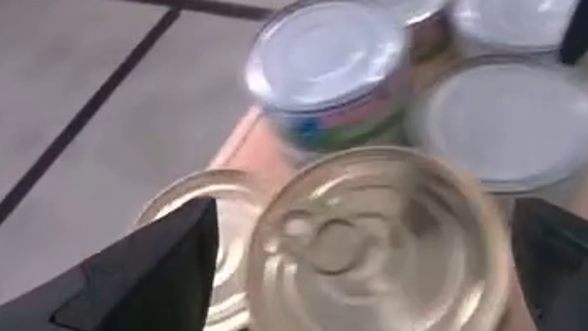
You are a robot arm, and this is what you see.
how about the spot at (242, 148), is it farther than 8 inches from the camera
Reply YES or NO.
YES.
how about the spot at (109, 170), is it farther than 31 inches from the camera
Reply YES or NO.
YES.
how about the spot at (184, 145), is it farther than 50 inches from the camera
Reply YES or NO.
YES.
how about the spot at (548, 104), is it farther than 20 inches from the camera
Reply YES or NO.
NO.
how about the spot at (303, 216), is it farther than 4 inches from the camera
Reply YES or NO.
YES.
